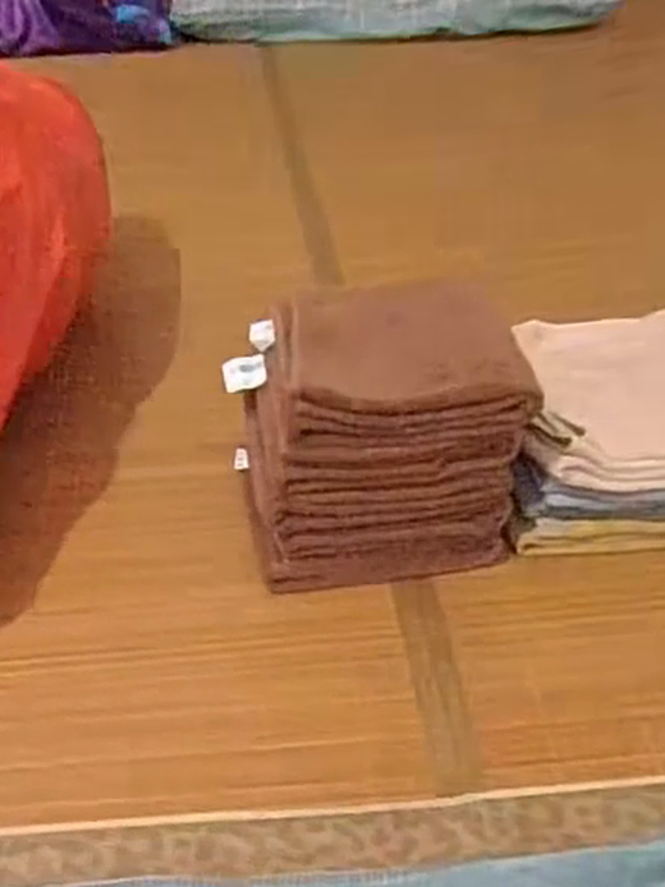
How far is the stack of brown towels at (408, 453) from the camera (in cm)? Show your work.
Endpoints: (394, 284), (392, 581)
Physical size: about 18.7 cm
Size in pixels = sqrt((394 - 392)^2 + (581 - 284)^2) = 297 px
Focal length: about 940 px
Depth = focal length * physical size / size in pixels = 940 * 18.7 / 297 = 59.2 cm
